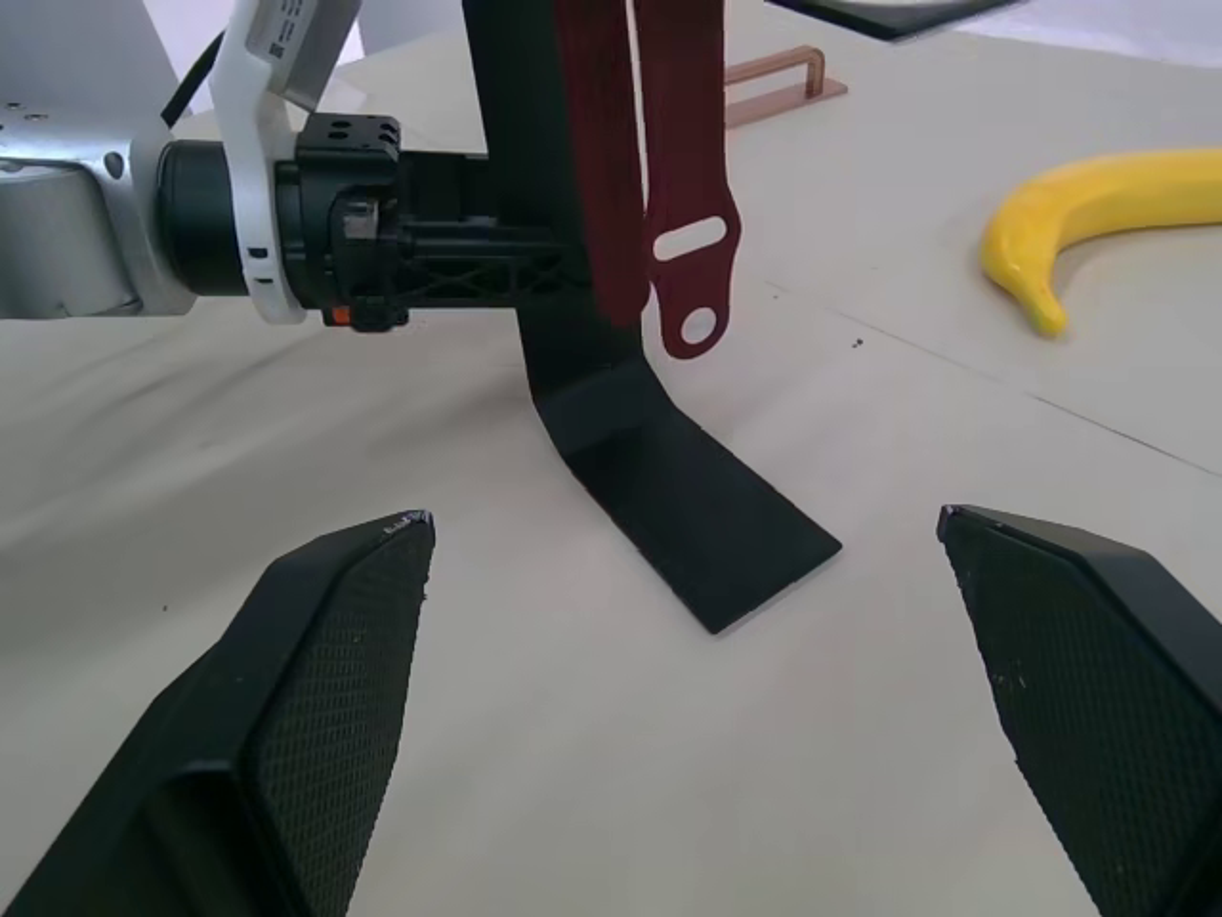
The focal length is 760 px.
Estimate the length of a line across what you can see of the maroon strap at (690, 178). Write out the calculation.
True size ≈ 2.0 cm
Edge pixels: (650, 180), (727, 177)
Size in the image = √((727 − 650)² + (180 − 177)²) = 77 px
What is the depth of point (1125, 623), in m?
0.067
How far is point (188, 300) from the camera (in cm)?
24.0
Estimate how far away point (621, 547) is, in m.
0.259
